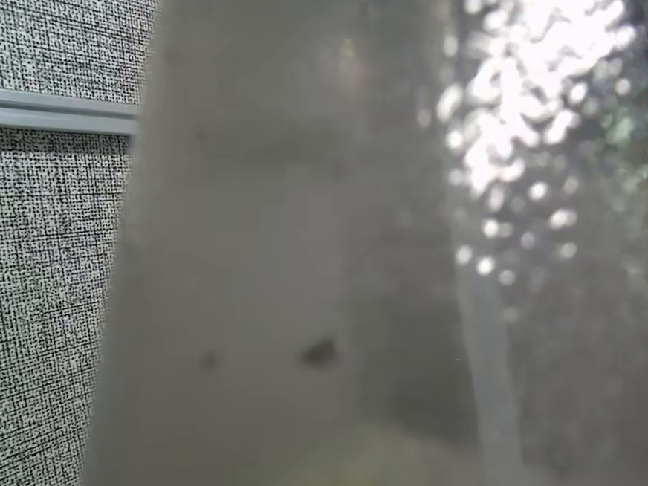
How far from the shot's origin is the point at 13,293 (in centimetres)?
56.2

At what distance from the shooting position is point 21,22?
0.561 meters

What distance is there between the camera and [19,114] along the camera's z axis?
0.542 m

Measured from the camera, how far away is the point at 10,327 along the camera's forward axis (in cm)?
56.1

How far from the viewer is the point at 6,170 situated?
21.79 inches

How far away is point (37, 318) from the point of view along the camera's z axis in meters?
0.576

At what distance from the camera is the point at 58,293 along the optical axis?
0.588m

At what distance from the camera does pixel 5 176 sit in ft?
1.817

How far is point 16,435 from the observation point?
56.6 centimetres
